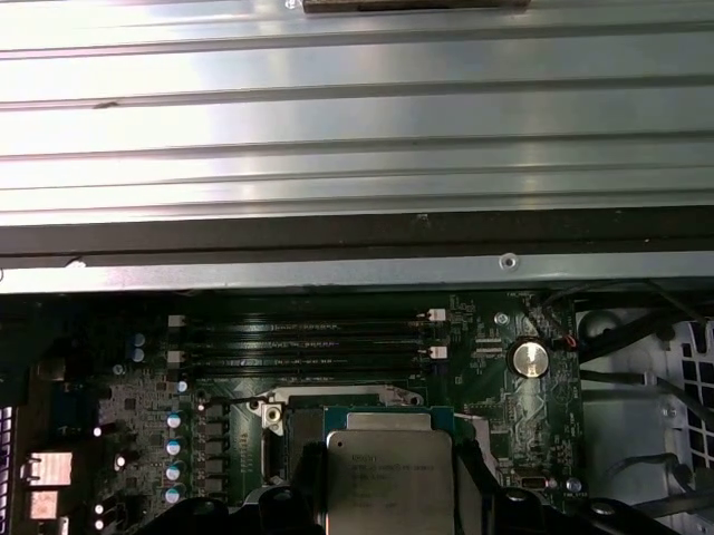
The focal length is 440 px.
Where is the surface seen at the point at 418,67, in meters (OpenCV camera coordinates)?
(0.044, -0.144, 0.306)

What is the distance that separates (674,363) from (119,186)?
0.379 metres

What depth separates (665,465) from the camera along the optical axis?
0.261 metres

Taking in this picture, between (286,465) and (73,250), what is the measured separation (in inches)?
7.15

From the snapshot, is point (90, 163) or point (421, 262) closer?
point (421, 262)

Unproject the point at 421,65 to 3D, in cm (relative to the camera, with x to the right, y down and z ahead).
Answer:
(4.6, -14.5, 30.6)

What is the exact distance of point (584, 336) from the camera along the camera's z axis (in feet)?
0.891

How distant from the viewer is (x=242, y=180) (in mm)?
305

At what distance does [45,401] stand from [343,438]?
196 mm

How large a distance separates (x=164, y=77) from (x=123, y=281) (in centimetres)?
25.3

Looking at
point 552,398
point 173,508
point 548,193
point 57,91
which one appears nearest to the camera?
point 173,508

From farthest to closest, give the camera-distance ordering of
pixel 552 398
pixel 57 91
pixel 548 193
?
pixel 57 91, pixel 548 193, pixel 552 398

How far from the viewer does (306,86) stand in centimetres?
30.7

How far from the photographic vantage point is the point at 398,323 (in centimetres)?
26.0

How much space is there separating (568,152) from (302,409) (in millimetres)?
242

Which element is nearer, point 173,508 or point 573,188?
point 173,508

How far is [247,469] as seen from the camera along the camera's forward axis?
0.836 feet

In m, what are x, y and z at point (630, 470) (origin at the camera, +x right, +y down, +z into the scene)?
(0.165, 0.118, 0.261)

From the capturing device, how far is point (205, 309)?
0.875ft

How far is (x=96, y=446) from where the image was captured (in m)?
0.252

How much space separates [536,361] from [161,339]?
220mm

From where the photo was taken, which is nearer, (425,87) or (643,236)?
(643,236)

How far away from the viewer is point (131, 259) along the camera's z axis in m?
0.117
